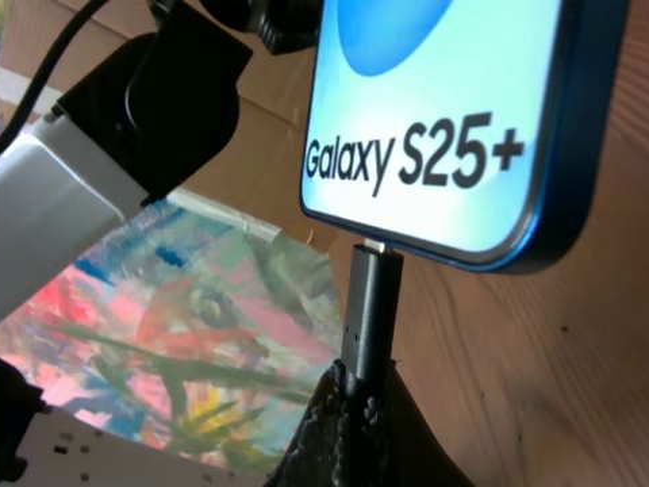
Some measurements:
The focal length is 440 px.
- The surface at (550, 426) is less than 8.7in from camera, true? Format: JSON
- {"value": false}
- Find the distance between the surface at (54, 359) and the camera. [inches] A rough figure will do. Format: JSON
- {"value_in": 41}
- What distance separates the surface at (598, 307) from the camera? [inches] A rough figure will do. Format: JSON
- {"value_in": 13}
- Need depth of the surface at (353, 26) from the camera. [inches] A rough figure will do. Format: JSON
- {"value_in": 4}
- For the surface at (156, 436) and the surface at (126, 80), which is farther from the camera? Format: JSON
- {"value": "surface at (156, 436)"}
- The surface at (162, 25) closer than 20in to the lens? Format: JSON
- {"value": true}
